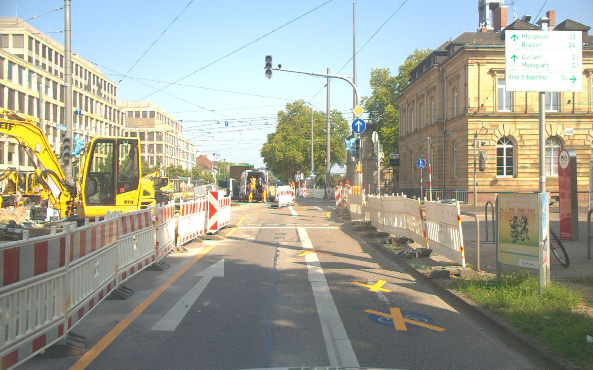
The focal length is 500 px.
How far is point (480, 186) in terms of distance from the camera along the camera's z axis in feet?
112

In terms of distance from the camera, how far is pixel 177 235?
12.5 metres

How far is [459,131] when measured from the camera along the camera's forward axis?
119 ft

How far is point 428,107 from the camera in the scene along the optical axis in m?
42.7

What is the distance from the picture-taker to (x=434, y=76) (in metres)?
40.9

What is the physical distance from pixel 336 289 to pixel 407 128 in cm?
4428

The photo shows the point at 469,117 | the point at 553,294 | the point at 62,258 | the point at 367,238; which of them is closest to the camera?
the point at 62,258

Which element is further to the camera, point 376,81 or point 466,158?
point 376,81

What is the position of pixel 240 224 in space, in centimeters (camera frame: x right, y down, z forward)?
(-218, 147, 1795)

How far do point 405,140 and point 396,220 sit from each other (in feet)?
125

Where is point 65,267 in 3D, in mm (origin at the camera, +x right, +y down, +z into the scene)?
(-1983, 687, 4182)

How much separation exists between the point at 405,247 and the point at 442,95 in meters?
31.3

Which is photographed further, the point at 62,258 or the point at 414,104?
the point at 414,104

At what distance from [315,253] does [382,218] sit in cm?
448

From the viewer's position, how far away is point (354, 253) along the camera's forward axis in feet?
35.1

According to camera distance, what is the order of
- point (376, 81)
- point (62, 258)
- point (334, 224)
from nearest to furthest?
point (62, 258) < point (334, 224) < point (376, 81)

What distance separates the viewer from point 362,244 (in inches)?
481

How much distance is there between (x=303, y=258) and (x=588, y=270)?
4.92 m

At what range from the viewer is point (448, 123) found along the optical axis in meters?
38.6

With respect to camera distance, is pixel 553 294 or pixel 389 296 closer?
pixel 553 294

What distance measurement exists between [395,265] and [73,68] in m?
17.0

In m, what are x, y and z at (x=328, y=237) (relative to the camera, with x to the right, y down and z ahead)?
(0.75, 1.47, 13.94)

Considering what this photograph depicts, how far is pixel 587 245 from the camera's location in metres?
10.3
